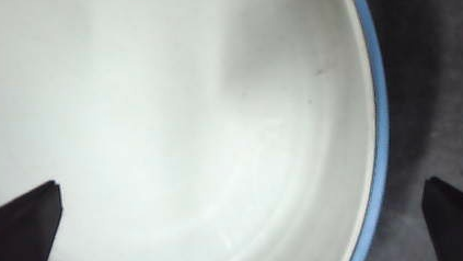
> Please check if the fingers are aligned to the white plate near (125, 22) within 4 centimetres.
No.
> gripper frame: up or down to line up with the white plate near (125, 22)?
Up.
